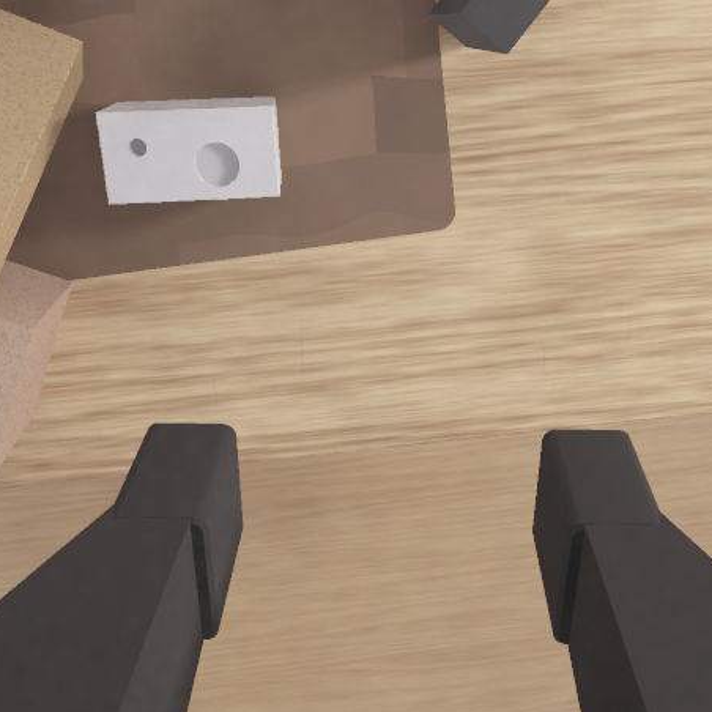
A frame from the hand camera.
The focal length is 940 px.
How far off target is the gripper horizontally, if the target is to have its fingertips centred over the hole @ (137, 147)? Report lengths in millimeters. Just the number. 82
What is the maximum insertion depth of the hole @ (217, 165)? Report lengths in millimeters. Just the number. 6
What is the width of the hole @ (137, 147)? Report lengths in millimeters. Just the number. 8
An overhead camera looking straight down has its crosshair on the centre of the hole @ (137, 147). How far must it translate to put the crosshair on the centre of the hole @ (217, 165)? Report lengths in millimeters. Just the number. 36
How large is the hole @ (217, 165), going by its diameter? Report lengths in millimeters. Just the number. 20
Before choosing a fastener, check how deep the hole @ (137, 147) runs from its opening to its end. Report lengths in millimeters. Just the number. 6
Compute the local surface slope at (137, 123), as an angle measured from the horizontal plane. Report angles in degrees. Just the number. 0
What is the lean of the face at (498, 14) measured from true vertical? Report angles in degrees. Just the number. 90
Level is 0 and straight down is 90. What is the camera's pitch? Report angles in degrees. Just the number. 70
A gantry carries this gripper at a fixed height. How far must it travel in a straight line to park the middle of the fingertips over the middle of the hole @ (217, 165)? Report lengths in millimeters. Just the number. 48
